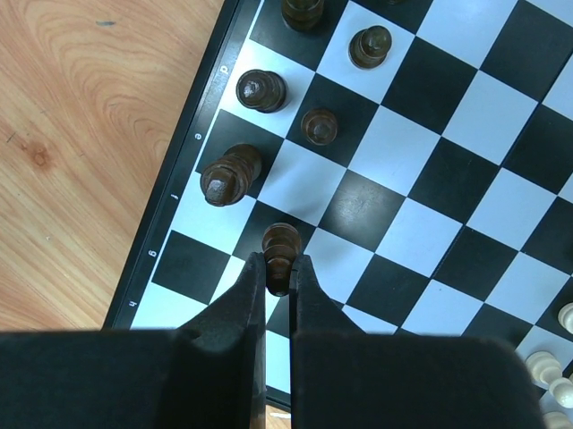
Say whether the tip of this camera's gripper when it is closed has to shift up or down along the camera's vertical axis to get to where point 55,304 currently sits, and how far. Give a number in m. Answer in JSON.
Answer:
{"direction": "down", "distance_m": 0.033}

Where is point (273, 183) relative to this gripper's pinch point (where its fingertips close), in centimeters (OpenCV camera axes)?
(-0.5, -3.3, 3.1)

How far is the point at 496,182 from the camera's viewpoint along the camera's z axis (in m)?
0.176

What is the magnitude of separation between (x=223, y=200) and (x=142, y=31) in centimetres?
10.5

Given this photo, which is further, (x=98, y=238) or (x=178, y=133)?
(x=98, y=238)

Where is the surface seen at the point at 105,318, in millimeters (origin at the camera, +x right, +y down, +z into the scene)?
(-104, 60, 225)

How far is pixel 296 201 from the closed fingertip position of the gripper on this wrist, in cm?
4.2

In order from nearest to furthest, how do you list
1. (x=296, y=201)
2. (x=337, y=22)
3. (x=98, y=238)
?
(x=337, y=22) → (x=296, y=201) → (x=98, y=238)

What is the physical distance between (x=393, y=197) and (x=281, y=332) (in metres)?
0.122

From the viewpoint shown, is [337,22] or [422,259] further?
[422,259]

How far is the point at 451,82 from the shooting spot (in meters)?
0.164

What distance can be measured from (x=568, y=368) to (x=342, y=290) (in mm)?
135

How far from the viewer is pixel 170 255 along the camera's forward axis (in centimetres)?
19.3

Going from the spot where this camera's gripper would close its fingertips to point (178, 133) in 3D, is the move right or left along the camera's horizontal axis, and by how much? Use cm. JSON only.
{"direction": "left", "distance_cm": 4.8}

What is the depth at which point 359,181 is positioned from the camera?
0.585 feet

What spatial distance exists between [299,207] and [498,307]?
0.381 ft

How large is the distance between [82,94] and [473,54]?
18.1cm

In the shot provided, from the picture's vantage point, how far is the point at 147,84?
7.32 inches

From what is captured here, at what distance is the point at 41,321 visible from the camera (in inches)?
8.93

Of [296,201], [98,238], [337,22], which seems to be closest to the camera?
[337,22]

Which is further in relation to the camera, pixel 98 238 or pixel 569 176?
pixel 98 238

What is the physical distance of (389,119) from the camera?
0.556 feet

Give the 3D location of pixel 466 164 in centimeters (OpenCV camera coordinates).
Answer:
(8.3, -2.3, 17.4)

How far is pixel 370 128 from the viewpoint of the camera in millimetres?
171

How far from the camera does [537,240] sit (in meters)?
0.184

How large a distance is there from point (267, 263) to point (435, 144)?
97 mm

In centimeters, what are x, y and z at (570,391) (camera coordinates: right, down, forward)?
(13.6, 8.5, 17.9)
